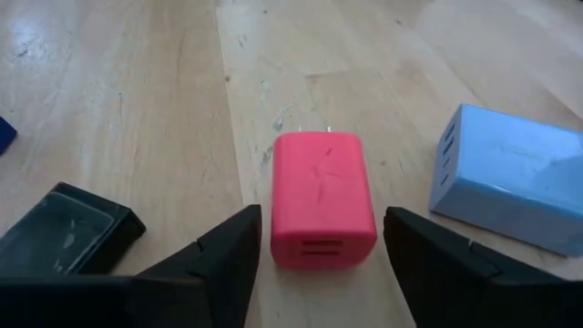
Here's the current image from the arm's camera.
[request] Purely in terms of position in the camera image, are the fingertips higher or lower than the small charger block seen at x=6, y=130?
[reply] The fingertips are lower in the camera image.
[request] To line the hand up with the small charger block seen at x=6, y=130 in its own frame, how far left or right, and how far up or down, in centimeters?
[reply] Move 14.7cm to the left and 2.3cm up.
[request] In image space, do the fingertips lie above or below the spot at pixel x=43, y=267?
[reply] The fingertips appear above the spot at pixel x=43, y=267 in the image.
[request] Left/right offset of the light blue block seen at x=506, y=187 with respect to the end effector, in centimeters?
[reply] Close to 6.2cm to the right.
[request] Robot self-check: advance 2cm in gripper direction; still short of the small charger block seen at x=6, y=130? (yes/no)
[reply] yes
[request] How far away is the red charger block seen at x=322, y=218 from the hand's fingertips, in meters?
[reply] 0.026m away.
